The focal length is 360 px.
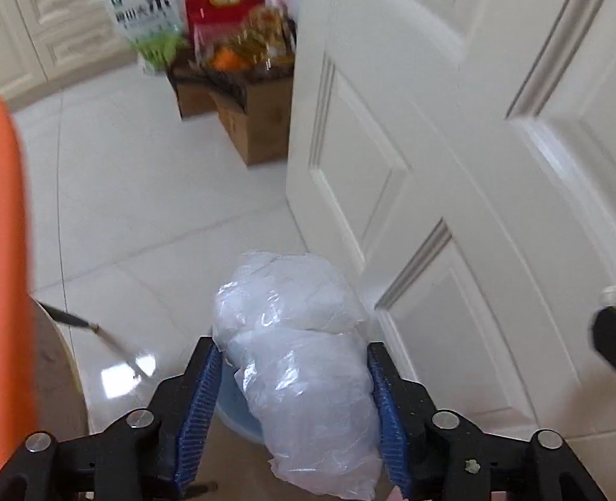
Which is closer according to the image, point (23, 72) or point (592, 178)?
point (592, 178)

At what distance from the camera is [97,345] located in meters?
0.766

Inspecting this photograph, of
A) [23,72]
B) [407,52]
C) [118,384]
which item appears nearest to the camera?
[407,52]

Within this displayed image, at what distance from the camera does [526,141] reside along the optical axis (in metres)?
0.259

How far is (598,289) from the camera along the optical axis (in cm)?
22.1

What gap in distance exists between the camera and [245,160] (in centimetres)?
104.1

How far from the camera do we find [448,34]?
29.3cm

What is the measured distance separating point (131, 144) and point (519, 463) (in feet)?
4.064

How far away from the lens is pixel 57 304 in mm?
796

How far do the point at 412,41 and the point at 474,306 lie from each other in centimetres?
30.9

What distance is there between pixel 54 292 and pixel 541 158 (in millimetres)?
1042

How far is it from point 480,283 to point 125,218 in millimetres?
898

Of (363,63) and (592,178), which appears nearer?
(592,178)

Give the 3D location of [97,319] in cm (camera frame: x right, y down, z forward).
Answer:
(-51.7, 16.9, 79.7)

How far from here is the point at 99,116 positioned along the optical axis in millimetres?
1118

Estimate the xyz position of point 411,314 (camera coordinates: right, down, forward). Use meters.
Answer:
(0.160, 0.099, 0.554)

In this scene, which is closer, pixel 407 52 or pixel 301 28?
pixel 407 52

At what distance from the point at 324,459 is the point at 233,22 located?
1079mm

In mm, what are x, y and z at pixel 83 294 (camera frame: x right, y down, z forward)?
(-572, 112, 820)

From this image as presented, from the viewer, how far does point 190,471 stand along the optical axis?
6.6cm

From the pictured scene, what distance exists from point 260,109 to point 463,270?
0.743 metres

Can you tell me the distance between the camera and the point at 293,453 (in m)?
0.090

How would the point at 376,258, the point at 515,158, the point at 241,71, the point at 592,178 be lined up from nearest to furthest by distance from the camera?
the point at 592,178
the point at 515,158
the point at 376,258
the point at 241,71
